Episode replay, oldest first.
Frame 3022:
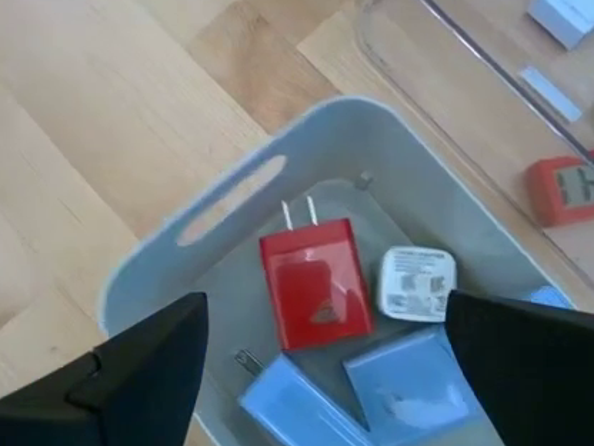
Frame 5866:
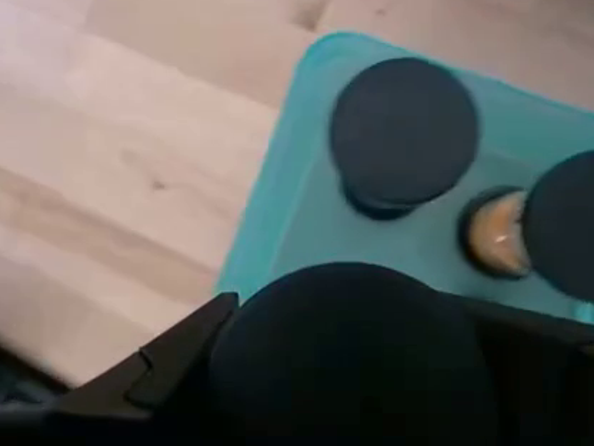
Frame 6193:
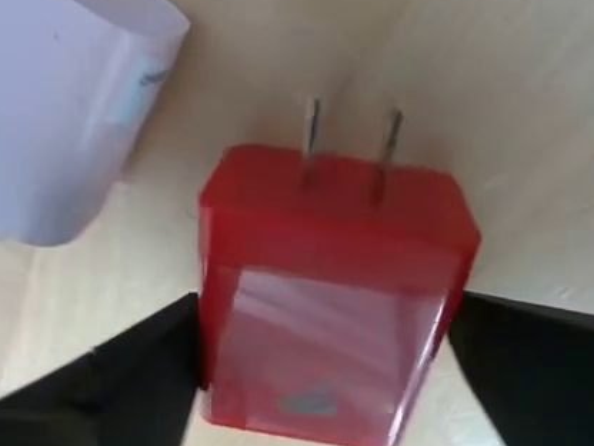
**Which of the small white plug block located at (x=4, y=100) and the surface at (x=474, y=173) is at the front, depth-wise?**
the small white plug block located at (x=4, y=100)

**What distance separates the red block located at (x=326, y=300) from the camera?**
8.3 centimetres

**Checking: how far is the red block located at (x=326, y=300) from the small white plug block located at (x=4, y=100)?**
5.9 centimetres

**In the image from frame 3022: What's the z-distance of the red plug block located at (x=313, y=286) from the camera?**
21.6 centimetres

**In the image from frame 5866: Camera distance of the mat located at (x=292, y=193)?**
25.1 centimetres

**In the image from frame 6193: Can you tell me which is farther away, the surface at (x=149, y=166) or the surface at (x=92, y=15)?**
the surface at (x=149, y=166)

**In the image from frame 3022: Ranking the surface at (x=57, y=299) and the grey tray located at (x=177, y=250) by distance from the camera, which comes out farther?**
the surface at (x=57, y=299)

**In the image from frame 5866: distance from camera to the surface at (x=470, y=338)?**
7.2 centimetres

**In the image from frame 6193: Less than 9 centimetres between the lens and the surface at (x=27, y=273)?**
nope

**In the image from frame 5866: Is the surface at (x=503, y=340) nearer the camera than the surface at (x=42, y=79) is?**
yep

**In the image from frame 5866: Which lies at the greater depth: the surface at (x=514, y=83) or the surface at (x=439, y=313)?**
the surface at (x=514, y=83)

